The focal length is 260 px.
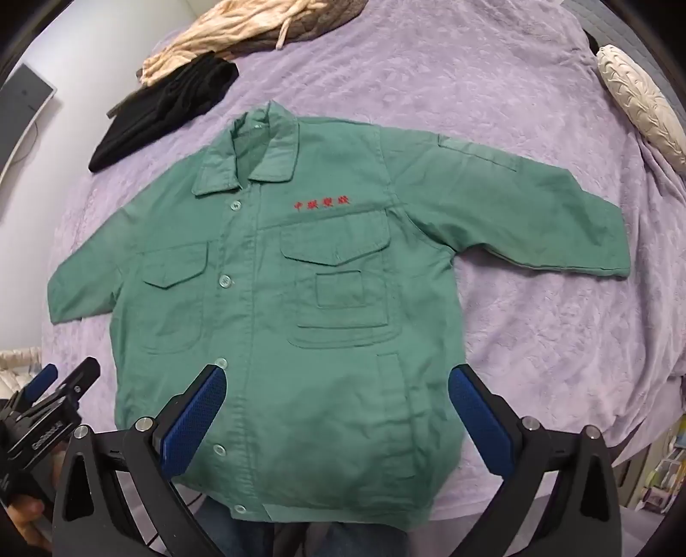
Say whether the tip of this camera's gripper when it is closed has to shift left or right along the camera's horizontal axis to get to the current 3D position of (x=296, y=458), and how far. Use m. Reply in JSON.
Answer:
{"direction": "left", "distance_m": 0.044}

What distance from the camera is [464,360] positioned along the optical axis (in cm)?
23.7

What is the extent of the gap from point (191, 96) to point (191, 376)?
550 millimetres

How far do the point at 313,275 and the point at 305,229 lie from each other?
0.061m

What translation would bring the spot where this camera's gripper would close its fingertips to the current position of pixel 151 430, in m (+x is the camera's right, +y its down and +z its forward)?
(-0.061, 0.008, -0.068)

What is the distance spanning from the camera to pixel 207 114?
41.1 cm

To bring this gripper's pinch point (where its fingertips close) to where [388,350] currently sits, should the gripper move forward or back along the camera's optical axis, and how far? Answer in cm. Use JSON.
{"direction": "forward", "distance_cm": 13.7}

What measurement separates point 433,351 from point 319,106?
0.415 meters

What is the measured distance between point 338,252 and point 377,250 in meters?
0.046

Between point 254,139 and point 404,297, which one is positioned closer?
point 404,297

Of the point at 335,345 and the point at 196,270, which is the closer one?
the point at 335,345

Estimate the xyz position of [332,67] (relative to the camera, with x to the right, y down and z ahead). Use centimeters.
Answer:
(-0.7, -46.3, 39.6)

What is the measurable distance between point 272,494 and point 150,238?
0.425 meters

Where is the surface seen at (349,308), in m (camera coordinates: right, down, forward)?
(0.014, 0.017, 0.294)

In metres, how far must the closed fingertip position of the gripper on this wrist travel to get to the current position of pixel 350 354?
0.144

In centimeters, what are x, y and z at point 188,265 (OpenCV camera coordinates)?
(-21.6, -4.0, 33.9)

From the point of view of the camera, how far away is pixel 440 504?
221 millimetres

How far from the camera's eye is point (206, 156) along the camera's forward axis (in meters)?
0.361

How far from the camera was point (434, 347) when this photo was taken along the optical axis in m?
0.250

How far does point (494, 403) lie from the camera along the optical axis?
0.076 metres

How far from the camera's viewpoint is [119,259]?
0.366 meters

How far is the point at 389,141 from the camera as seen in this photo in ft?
1.058

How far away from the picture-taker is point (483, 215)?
281 millimetres

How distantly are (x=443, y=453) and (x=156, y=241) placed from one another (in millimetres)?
496
